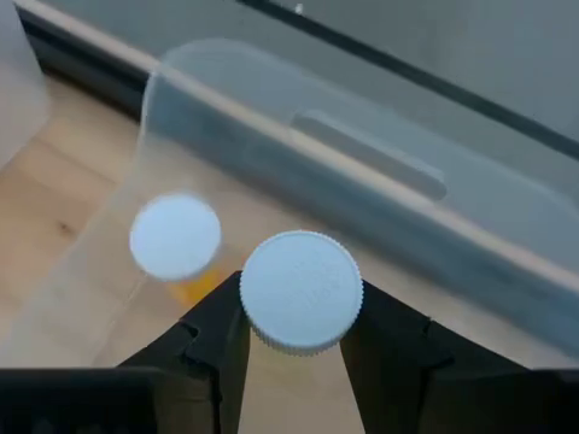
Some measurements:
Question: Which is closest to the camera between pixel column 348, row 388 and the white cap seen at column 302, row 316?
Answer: Closer: the white cap seen at column 302, row 316

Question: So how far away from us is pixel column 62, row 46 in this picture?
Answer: Close to 0.187 m.

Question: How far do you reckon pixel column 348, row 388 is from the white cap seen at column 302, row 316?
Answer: I'd say 0.100 m.

